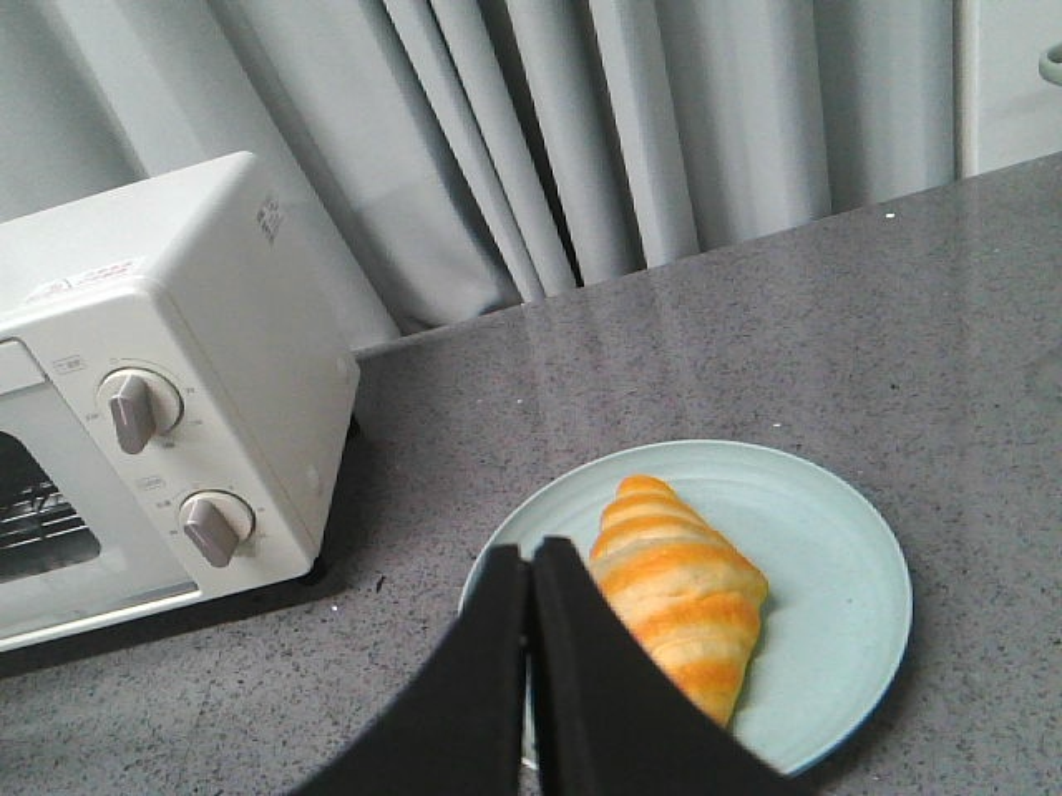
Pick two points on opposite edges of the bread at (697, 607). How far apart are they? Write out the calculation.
True span ~ 9.6 cm
Edges: (603, 514), (751, 661)
Span in the image = sqrt((751 - 603)**2 + (661 - 514)**2) = 209 px
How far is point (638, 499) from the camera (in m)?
0.394
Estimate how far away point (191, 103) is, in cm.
59.6
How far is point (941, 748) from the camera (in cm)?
30.0
